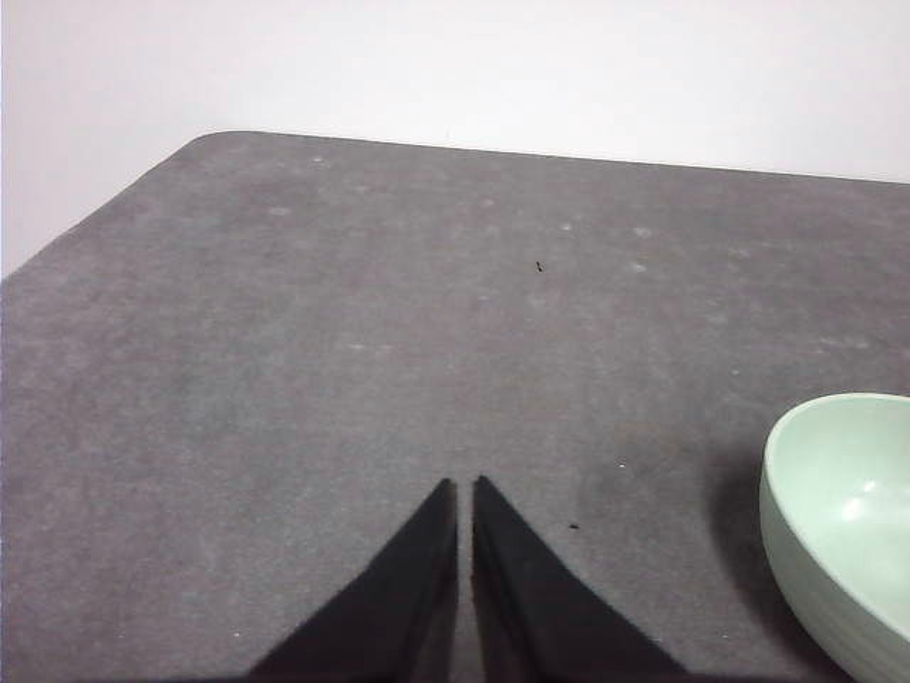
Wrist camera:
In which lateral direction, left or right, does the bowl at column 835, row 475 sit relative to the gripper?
right

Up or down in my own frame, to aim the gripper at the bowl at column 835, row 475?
down

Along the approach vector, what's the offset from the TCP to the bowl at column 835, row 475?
0.126 meters

